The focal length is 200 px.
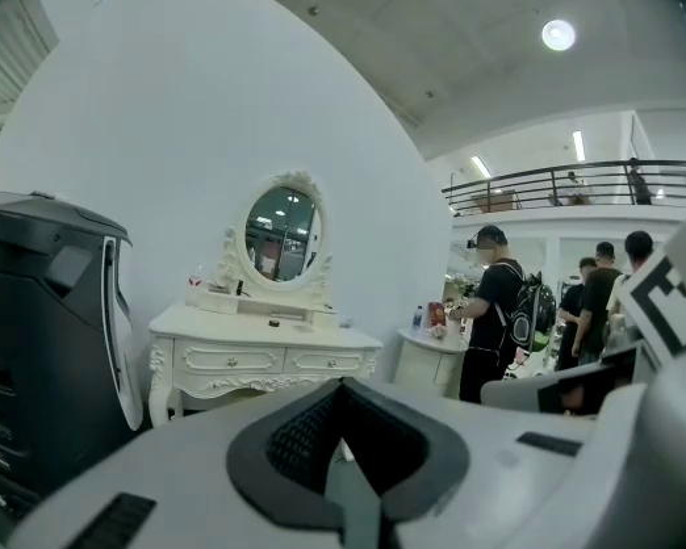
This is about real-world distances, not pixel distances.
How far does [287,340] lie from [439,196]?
2.015 m

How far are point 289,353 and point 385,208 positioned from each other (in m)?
1.236

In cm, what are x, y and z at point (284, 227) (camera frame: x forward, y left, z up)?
(112.7, 34.3, 27.8)

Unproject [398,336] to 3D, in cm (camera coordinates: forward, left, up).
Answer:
(165.8, -49.1, -54.4)

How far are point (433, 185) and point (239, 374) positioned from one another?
2175 mm

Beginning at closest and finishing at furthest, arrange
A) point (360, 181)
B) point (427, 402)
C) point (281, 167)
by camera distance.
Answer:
point (427, 402)
point (281, 167)
point (360, 181)

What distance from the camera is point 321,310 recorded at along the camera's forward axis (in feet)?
3.498

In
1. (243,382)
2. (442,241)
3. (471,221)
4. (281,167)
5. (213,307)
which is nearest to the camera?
(243,382)

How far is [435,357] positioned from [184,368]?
138.2 centimetres

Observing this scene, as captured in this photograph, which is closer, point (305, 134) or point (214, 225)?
point (214, 225)

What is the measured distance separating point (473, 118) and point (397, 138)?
399.9 centimetres

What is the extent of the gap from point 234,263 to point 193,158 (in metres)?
0.599

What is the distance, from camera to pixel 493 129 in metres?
3.181

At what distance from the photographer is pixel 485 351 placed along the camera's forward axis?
111.8cm

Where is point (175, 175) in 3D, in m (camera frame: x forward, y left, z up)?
(0.745, 0.823, 0.503)

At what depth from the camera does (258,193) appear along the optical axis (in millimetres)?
990

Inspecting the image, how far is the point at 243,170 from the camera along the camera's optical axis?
93.2 cm

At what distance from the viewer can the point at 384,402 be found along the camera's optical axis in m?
0.078

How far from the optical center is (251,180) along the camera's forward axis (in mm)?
962

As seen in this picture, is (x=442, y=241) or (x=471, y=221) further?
(x=471, y=221)

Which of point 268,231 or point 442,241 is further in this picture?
point 442,241

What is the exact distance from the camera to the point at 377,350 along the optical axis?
0.979 metres

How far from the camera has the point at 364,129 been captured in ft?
4.390
